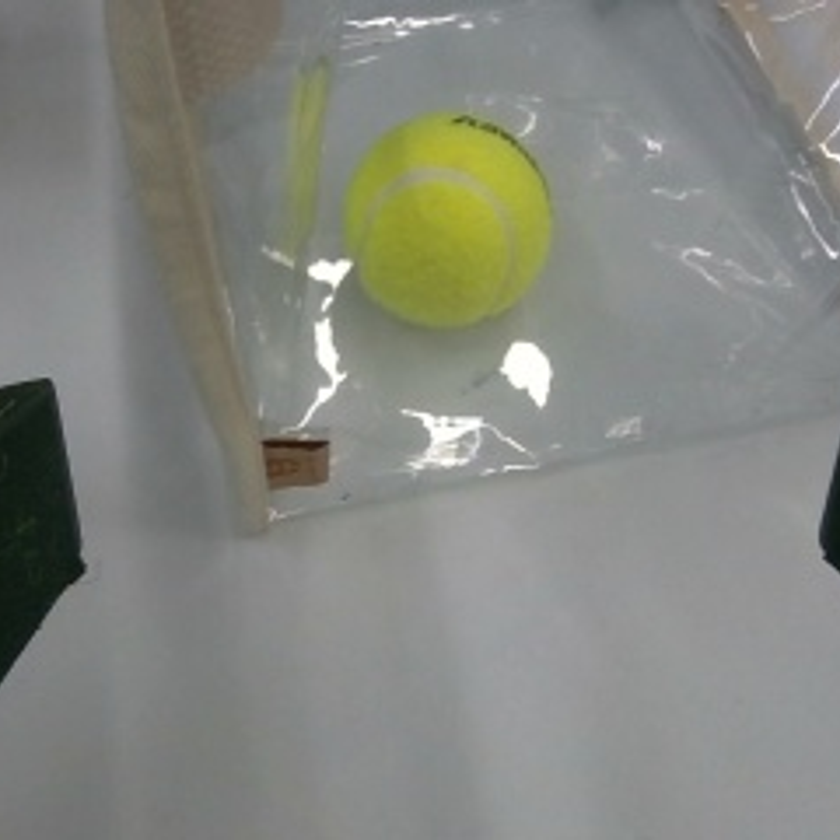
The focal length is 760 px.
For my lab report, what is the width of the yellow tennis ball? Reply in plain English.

Side to side, the width of the yellow tennis ball is about 6.2 cm.

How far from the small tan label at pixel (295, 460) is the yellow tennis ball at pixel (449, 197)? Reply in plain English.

The direct distance between the yellow tennis ball at pixel (449, 197) and the small tan label at pixel (295, 460) works out to 8.6 cm.

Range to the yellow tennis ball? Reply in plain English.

The distance between the lens and the yellow tennis ball is 21.6 cm.

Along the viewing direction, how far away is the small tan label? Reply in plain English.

From the lens, the small tan label is about 20.2 cm away.

